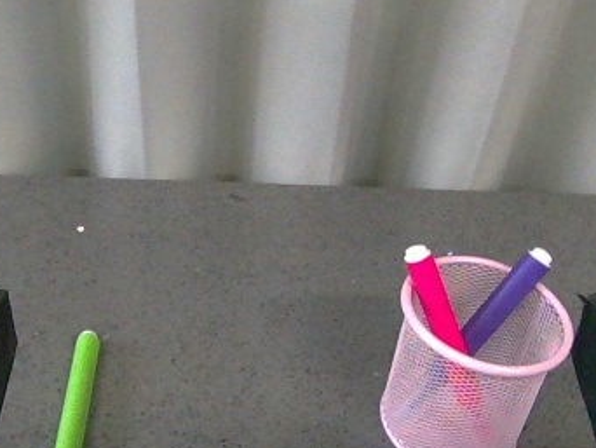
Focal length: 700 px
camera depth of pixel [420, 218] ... 63.7 centimetres.
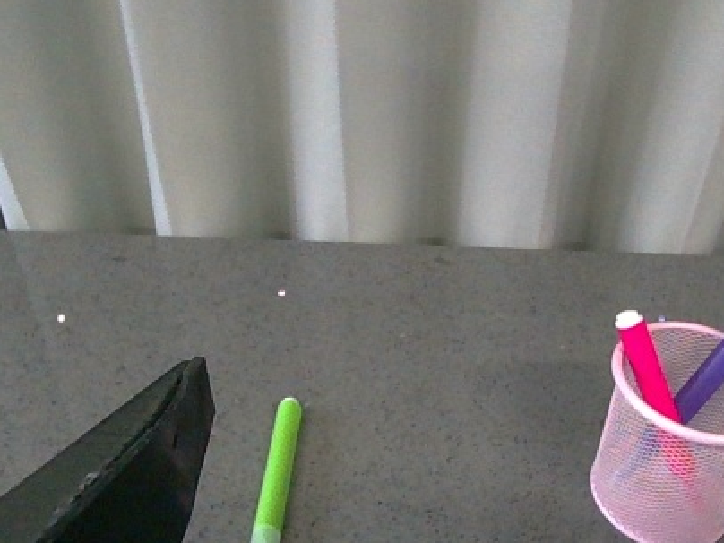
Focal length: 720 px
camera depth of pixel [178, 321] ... 56.4 centimetres.
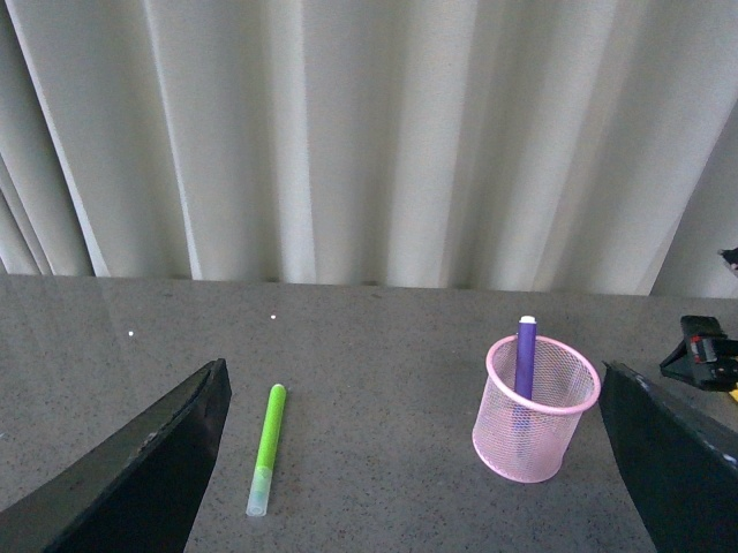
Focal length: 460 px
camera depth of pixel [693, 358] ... 39.2 centimetres.
